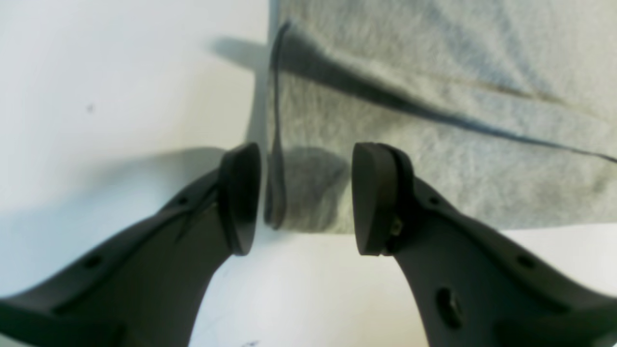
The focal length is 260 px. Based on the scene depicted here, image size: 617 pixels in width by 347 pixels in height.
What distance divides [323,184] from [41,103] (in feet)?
0.406

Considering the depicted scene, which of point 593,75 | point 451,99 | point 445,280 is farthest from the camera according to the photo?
point 593,75

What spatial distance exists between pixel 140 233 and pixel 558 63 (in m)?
0.296

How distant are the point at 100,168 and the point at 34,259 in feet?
0.139

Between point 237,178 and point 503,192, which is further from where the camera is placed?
point 503,192

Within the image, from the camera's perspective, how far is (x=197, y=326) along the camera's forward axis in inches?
4.57

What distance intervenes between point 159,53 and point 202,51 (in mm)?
18

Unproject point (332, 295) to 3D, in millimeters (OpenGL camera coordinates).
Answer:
(10, -61, -134)

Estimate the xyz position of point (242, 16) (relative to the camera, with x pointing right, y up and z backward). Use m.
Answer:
(-0.036, 0.081, -0.132)

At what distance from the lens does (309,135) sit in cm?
13.1

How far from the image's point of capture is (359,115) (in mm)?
141

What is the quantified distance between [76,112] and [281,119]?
0.282 feet

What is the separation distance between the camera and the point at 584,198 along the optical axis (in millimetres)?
182

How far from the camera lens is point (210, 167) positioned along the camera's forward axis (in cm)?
12.0

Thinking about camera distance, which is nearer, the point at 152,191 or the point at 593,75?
the point at 152,191

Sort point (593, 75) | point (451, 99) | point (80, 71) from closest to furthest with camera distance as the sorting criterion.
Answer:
point (80, 71) → point (451, 99) → point (593, 75)

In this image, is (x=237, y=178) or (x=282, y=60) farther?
(x=282, y=60)

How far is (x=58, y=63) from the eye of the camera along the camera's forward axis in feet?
0.352

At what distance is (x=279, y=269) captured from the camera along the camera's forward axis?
12.8cm

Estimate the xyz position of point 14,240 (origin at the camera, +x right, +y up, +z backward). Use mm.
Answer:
(-117, -25, -100)

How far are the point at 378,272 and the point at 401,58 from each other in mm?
124

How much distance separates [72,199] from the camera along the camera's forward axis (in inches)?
4.17

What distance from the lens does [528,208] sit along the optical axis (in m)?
0.168
